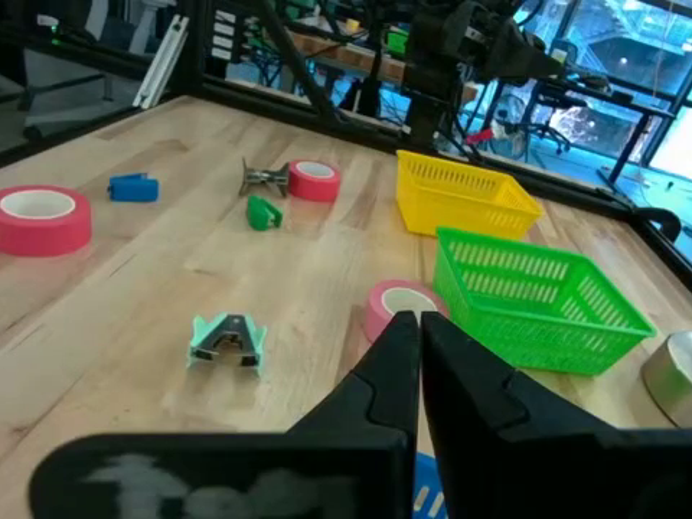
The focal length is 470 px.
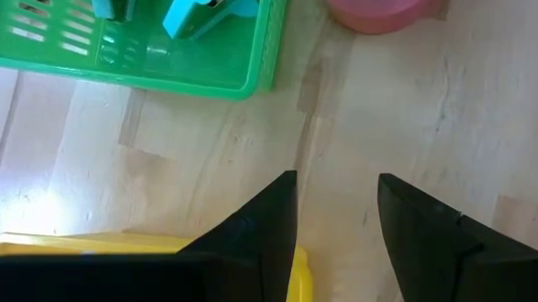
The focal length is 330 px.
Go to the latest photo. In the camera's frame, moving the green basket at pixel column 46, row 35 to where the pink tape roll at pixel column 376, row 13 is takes 7.2 inches to the right, 0.0 inches up and 1.2 inches back.
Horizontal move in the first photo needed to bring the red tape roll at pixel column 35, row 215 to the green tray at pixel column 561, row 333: right.
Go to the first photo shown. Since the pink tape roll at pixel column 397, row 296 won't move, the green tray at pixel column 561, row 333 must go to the left in the image to meet it.
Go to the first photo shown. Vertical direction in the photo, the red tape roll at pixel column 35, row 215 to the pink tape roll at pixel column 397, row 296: down.
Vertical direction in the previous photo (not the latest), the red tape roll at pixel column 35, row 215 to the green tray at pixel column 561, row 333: down.
